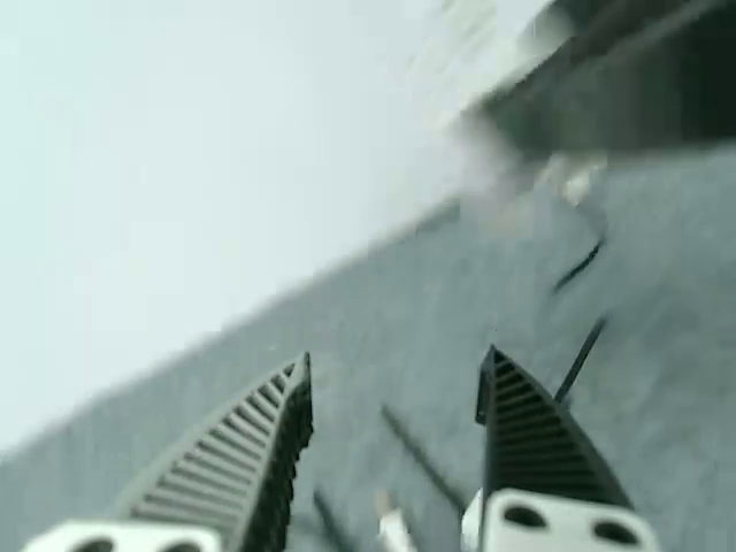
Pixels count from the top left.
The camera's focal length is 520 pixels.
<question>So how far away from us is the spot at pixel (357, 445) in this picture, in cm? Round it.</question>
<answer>~36 cm.</answer>
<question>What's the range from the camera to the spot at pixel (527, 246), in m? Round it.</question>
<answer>~0.46 m.</answer>
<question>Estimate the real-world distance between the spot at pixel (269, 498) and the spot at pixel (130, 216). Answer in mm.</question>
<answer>~369 mm.</answer>
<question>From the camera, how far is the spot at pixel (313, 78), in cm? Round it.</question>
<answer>~41 cm.</answer>
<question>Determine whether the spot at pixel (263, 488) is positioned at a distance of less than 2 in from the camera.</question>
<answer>No.</answer>
